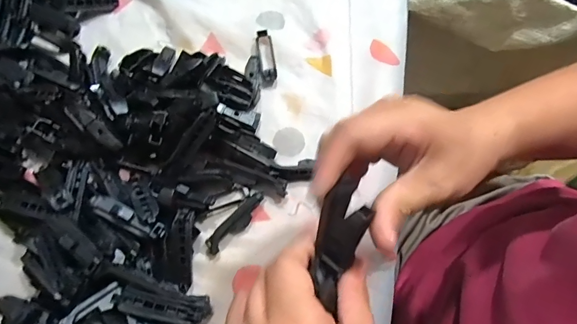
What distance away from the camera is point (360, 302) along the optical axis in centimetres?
20.0

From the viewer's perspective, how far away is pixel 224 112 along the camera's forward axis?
14.70 inches

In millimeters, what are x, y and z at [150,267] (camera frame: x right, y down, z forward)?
(-125, 96, 343)

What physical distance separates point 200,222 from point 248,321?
0.679ft

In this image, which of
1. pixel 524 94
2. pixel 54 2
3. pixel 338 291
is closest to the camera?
pixel 338 291

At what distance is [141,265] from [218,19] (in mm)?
270

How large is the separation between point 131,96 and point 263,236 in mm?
193

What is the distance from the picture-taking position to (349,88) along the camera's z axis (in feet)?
1.296

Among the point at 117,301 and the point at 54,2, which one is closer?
the point at 117,301

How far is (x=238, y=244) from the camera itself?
0.363 m

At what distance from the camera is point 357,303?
199 millimetres

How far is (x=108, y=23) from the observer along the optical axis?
0.432m

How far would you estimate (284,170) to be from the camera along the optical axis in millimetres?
364

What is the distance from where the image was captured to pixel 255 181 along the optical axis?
367 mm

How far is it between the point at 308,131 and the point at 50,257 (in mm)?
262

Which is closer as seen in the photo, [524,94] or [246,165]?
[524,94]

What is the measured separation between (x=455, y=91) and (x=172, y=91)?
0.557 metres

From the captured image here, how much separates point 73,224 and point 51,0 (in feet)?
0.835

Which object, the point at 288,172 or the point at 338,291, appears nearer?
the point at 338,291

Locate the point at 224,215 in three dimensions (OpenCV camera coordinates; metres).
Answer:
(-0.063, 0.053, 0.372)

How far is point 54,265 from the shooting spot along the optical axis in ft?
1.058

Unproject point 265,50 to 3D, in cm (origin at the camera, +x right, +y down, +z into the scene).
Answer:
(-2.5, -12.2, 40.9)

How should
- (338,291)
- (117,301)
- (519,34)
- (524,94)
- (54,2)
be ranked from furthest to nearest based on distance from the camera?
1. (519,34)
2. (54,2)
3. (117,301)
4. (524,94)
5. (338,291)
